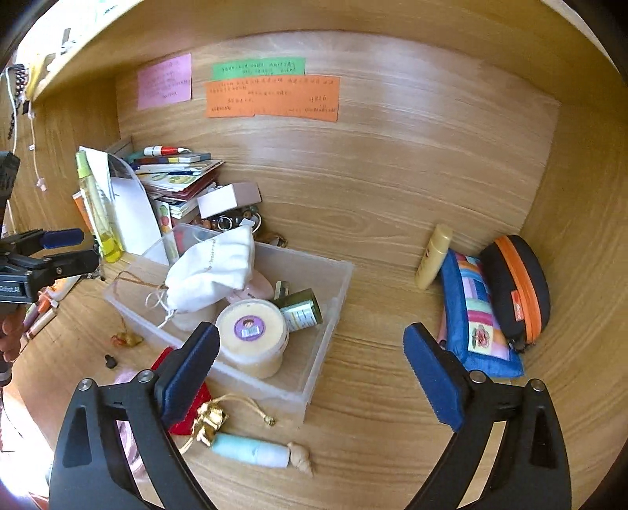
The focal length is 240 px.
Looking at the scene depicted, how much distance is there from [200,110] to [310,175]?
21.5 cm

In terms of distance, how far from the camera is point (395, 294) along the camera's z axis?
33.9 centimetres

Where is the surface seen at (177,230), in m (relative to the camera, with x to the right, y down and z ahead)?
(-0.195, -0.043, 0.316)

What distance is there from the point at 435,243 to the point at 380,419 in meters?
0.23

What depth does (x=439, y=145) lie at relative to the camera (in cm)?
25.9

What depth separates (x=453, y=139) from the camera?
24.7 centimetres

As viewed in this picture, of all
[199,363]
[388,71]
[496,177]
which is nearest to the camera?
[199,363]

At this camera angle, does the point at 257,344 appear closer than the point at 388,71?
Yes

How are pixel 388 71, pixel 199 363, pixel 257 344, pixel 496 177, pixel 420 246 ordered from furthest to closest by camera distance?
1. pixel 420 246
2. pixel 496 177
3. pixel 388 71
4. pixel 257 344
5. pixel 199 363

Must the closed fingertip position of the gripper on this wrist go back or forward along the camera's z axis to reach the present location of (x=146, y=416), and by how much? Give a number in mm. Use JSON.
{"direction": "back", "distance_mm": 84}

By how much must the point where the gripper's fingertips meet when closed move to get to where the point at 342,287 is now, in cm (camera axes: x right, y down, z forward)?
(3.0, -0.9, 10.8)

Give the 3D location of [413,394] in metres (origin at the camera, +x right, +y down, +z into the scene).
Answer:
(0.114, 0.149, 0.220)

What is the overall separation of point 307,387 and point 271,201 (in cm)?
29.8

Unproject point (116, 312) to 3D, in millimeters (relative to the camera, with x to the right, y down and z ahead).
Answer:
(-289, 78, 270)

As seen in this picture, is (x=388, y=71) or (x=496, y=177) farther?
(x=496, y=177)

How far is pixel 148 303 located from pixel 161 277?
0.143ft

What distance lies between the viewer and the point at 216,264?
23.9 centimetres

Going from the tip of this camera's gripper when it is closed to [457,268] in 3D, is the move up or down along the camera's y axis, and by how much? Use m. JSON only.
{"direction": "up", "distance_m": 0.025}

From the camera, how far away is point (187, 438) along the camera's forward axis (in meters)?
0.17

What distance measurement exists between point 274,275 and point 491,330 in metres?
0.28

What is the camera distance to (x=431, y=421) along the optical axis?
19.3 cm

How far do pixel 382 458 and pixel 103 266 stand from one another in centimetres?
52.5

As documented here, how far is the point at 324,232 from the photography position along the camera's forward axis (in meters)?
0.39

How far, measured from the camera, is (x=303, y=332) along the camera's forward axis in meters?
0.28

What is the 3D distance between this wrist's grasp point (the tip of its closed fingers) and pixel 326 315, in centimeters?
17.8

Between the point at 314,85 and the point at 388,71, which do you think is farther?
the point at 314,85

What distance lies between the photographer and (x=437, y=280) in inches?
14.38
